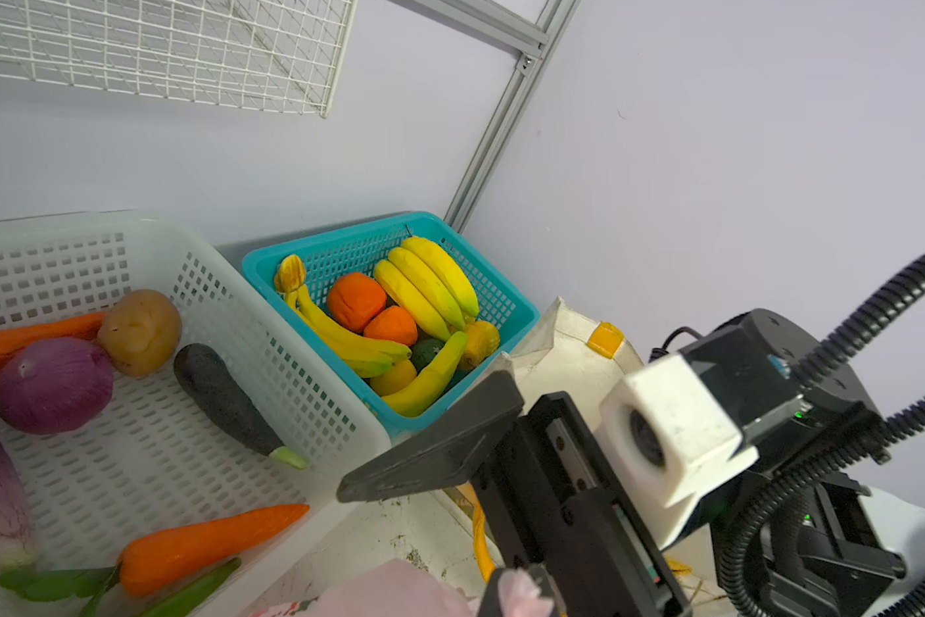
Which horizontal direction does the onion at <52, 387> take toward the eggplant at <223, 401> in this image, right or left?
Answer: Right
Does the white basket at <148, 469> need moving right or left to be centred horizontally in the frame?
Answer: Right
